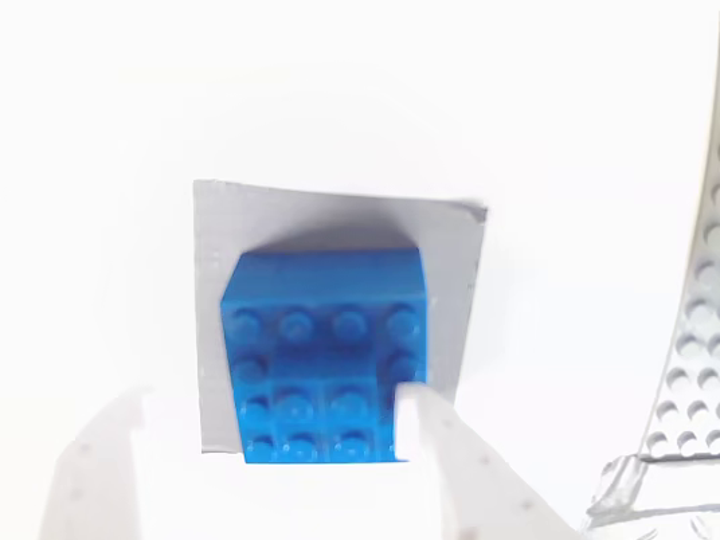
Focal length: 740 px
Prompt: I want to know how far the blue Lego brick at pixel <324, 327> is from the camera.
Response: 115 millimetres

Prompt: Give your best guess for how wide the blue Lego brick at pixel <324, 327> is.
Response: 32 millimetres

